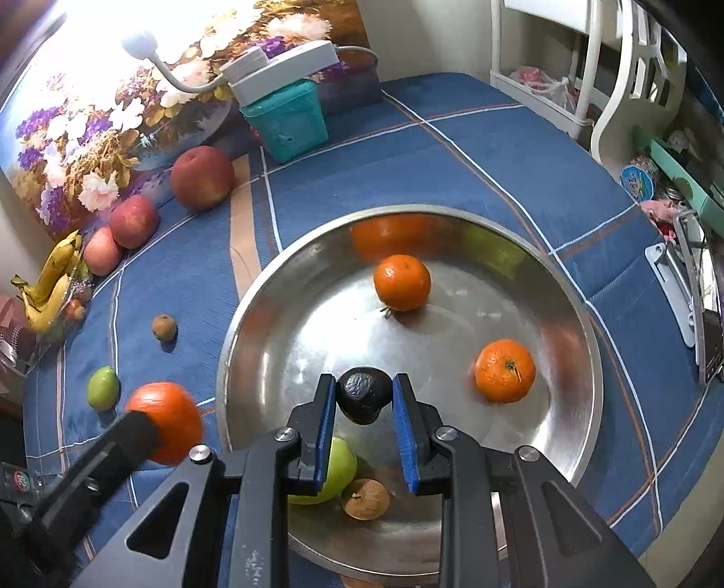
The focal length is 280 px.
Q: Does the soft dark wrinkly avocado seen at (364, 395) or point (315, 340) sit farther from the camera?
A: Point (315, 340) is more distant.
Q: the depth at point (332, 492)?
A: Depth: 4.8 inches.
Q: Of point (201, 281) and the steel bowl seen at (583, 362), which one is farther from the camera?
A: The more distant is point (201, 281).
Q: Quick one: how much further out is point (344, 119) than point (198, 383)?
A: I'd say 4.5 inches.
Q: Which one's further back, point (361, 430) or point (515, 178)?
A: Point (515, 178) is more distant.
